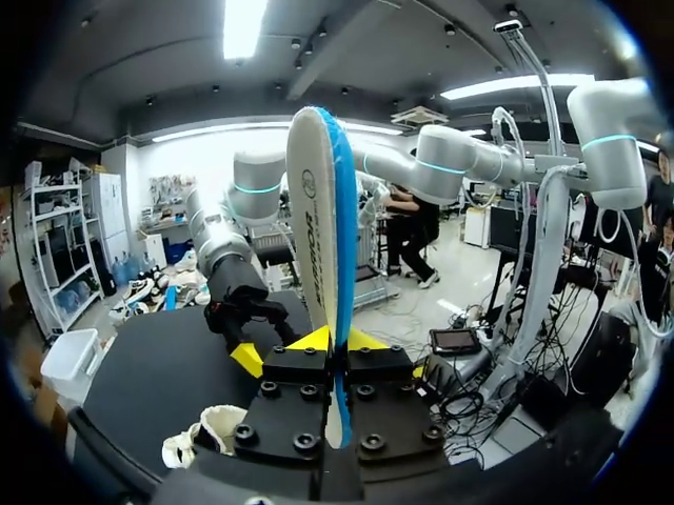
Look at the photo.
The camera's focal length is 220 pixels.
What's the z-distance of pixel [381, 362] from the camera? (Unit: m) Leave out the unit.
0.08
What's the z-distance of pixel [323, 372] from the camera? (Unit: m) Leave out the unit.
0.08
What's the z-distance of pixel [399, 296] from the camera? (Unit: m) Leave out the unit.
2.15
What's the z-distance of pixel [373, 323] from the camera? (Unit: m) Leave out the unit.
1.74
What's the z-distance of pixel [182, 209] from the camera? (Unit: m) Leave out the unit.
3.64
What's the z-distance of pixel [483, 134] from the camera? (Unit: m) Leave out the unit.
4.29
